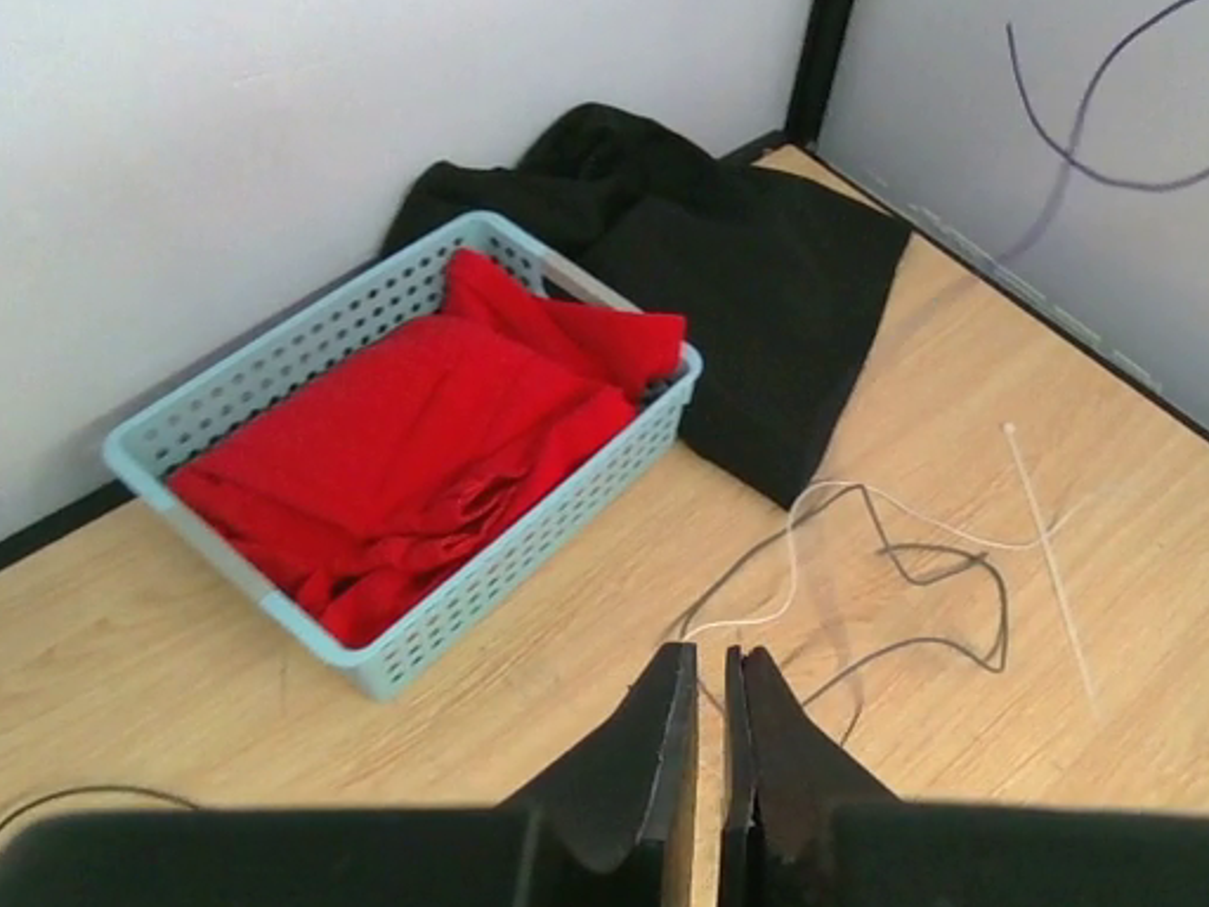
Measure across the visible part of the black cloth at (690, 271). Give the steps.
Actual size: about 29.6 cm
Edge pixels: (519, 166), (859, 375)
Size in the image = sqrt((859 - 519)^2 + (375 - 166)^2) = 399 px
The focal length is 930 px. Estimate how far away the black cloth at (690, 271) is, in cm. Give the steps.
Depth = focal length * actual size / size in the image = 930 * 29.6 / 399 = 69.0 cm
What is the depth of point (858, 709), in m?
0.573
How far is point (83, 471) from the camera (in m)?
0.585
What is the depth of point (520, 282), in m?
0.650
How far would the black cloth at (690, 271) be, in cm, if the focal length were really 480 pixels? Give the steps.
Depth = focal length * actual size / size in the image = 480 * 29.6 / 399 = 35.6 cm
